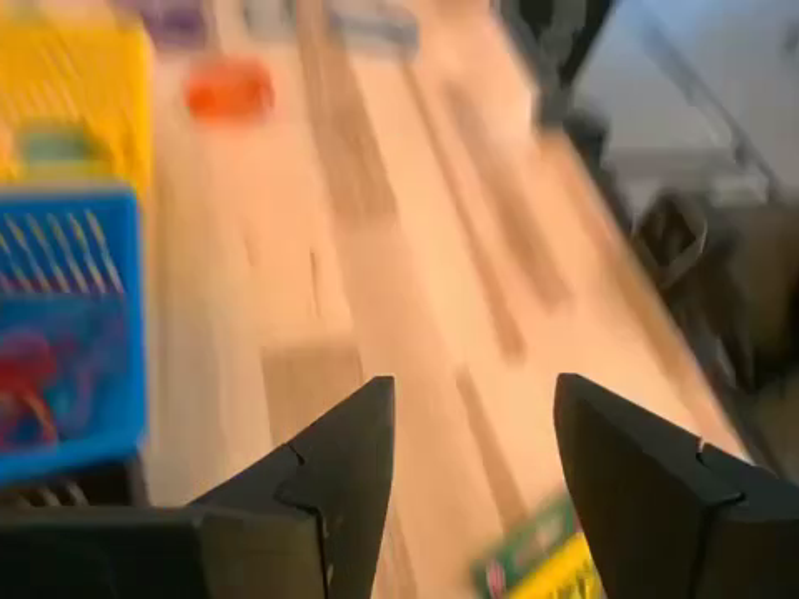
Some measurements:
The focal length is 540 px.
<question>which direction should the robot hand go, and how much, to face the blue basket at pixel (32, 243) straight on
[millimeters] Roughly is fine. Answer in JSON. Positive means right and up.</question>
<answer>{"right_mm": -179, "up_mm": 3}</answer>
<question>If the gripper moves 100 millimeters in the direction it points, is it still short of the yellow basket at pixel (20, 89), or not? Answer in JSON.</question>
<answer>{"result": true}</answer>
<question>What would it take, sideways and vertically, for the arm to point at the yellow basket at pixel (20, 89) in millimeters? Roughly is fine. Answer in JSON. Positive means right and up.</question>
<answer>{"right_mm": -229, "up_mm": 66}</answer>
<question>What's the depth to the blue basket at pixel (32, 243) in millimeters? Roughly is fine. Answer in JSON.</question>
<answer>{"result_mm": 225}</answer>
